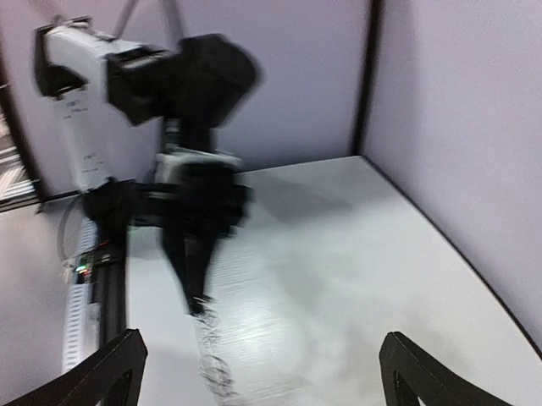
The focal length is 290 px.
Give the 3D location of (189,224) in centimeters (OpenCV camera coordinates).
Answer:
(-5.6, 1.6, 21.3)

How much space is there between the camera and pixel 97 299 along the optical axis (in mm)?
469

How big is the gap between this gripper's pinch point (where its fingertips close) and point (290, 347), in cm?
37.4

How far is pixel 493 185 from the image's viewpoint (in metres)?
0.472

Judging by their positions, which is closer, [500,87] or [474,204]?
[500,87]

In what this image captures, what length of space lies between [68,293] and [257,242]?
16.27 inches

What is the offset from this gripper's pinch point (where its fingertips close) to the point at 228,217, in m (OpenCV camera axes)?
(-0.030, -0.039, 0.149)

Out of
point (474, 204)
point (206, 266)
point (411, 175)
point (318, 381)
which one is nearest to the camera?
point (206, 266)

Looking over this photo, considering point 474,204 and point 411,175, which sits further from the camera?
point 411,175

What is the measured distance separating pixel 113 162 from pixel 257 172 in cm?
40.8

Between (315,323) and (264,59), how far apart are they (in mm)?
620

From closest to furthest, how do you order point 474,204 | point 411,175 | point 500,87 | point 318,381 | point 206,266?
point 206,266
point 318,381
point 500,87
point 474,204
point 411,175

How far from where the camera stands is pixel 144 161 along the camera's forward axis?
0.744 metres

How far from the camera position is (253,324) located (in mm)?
453

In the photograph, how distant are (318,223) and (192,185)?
18.55 inches

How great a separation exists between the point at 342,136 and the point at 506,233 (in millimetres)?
588

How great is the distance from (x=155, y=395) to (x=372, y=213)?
1.975 feet

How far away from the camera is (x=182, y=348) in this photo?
411 mm

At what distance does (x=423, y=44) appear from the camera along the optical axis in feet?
1.849

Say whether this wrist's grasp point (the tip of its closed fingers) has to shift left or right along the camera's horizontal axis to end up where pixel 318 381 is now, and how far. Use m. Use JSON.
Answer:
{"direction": "right", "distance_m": 0.082}

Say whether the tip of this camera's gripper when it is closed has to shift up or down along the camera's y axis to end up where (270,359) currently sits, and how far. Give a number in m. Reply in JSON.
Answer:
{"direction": "down", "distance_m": 0.189}

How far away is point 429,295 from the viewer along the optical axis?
0.482 metres

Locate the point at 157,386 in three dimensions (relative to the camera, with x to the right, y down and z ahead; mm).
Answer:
(-161, 278, 357)

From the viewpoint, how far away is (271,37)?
0.651m

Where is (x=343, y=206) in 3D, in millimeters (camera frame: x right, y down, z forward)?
(196, 9, 696)

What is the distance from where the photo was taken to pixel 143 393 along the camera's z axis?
34.4cm
